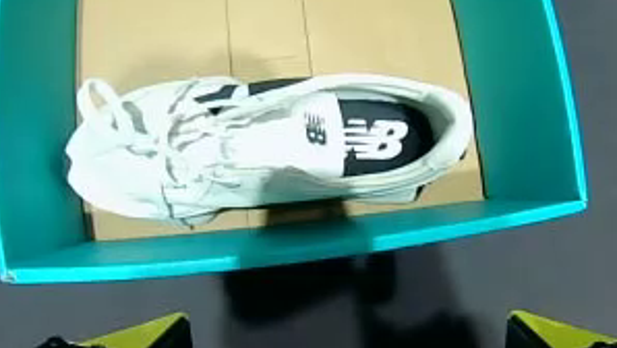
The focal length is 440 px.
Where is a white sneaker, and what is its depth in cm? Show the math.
Pixel: (266, 143)
Opposite edges: (269, 88), (271, 206)
Span in the image = √((271 - 269)² + (206 - 88)²) = 118 px
Actual span ≈ 7.4 cm
Depth = focal length · actual span / span in the image = 440 · 7.4 / 118 = 27.6 cm
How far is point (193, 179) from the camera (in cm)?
26.2
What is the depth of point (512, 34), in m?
0.308
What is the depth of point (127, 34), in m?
0.338
